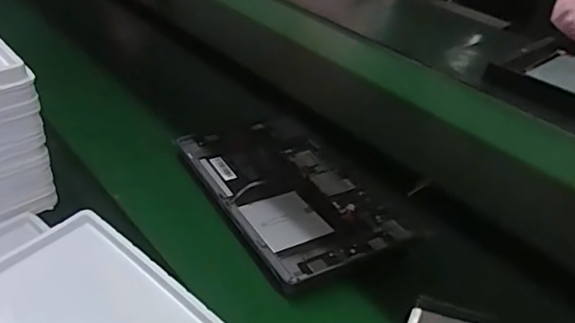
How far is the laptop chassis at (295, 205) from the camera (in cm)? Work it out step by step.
Edge pixels: (175, 141), (417, 234)
Actual size ≈ 28.8 cm
Size in the image = sqrt((417 - 175)^2 + (234 - 141)^2) = 259 px
Focal length ≈ 530 px
Distance = focal length * actual size / size in the image = 530 * 28.8 / 259 = 58.9 cm
